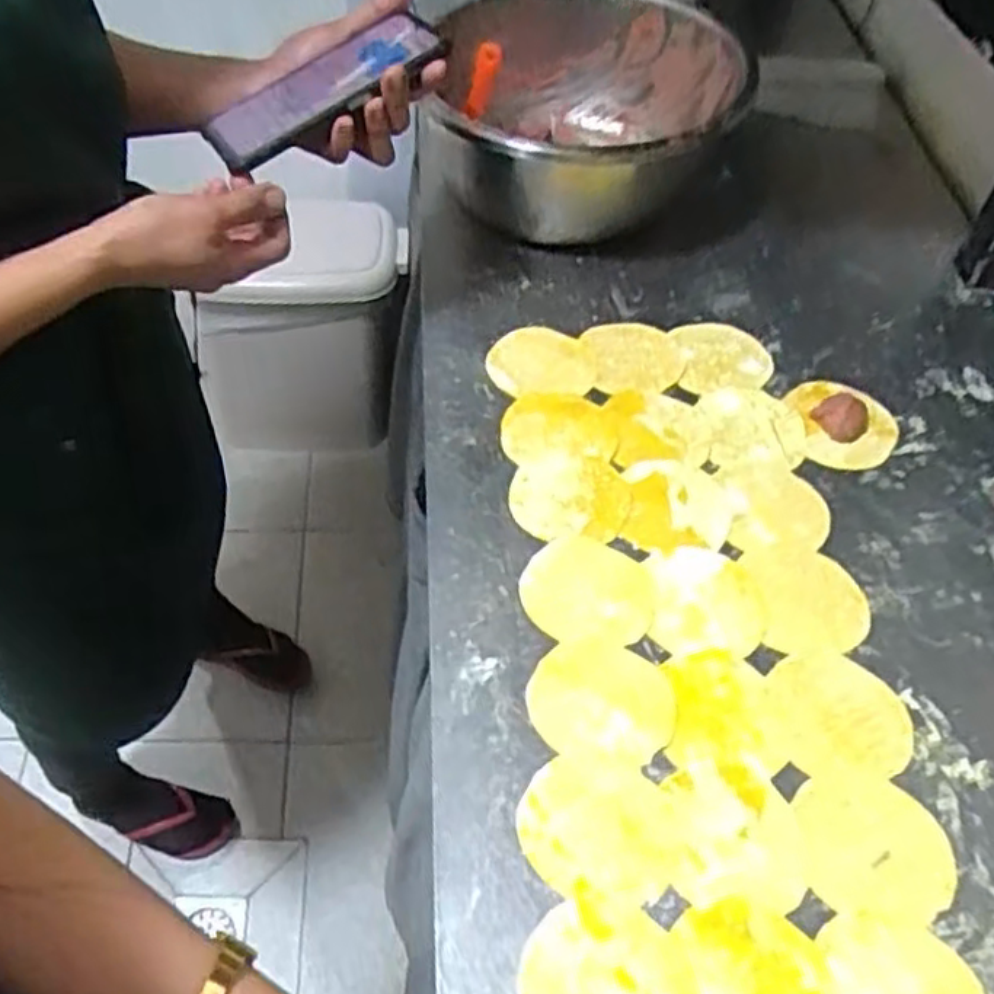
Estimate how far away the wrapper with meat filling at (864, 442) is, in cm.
68.5
